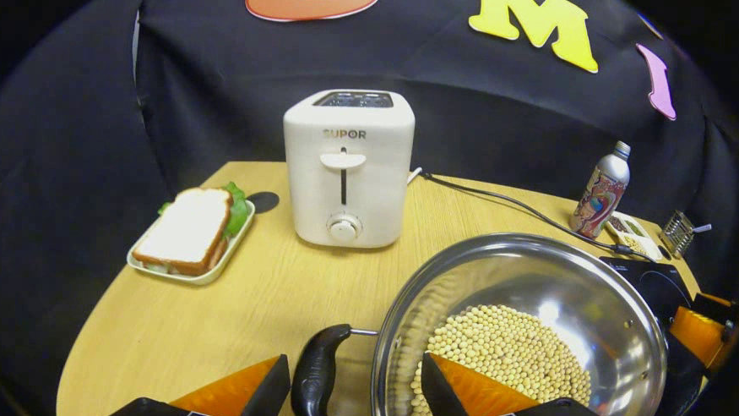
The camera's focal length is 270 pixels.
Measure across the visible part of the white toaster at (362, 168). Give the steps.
Real size: about 10.6 cm
Edge pixels: (288, 168), (409, 168)
Apparent size = 409 - 288 = 121 px
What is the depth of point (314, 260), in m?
0.268
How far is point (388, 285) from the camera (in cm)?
24.8
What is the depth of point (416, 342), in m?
0.174
